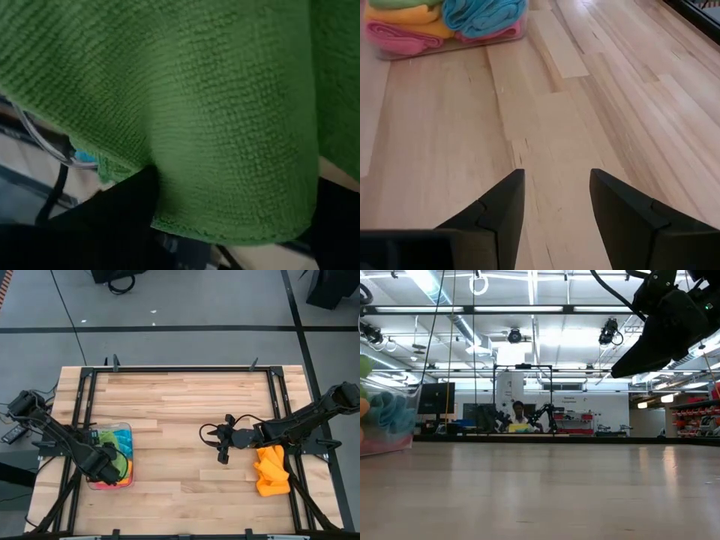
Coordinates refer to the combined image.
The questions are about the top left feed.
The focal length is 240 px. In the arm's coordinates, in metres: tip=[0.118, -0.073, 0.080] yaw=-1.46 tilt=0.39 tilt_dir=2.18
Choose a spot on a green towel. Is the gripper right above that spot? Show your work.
Green towel: pixel (210, 113)
Going straight down, the gripper lands at: (226, 179)
Error right in the image ≈ -0.003 m
Error up in the image ≈ 0.040 m
Image right, in the arm's axes = (cos(yaw), sin(yaw)) = (cos(-1.46), sin(-1.46)) = (0.111, -0.994)
Image up, in the arm's axes = (-sin(yaw), cos(yaw)) = (0.994, 0.111)
Move = error right × image right + error up × image up = -0.003 × (0.111, -0.994) + 0.040 × (0.994, 0.111) = (0.039, 0.007) m
New position = tip + move = (0.118, -0.073) + (0.039, 0.007) = (0.157, -0.066) m
Length of the move = √(0.039² + 0.007²) = 0.040 m
Lined up (within 0.02 m)? 0.040 ≥ 0.02, so no
